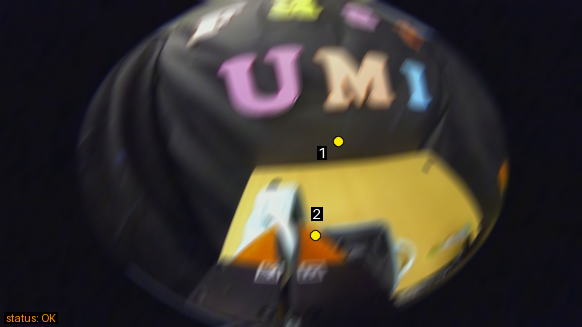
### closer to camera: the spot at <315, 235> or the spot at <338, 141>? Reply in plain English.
Between the spot at <315, 235> and the spot at <338, 141>, the one closer to the camera is the spot at <315, 235>.

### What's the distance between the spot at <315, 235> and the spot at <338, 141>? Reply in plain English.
As the crow flies, the spot at <315, 235> to the spot at <338, 141> is 33.9 cm.

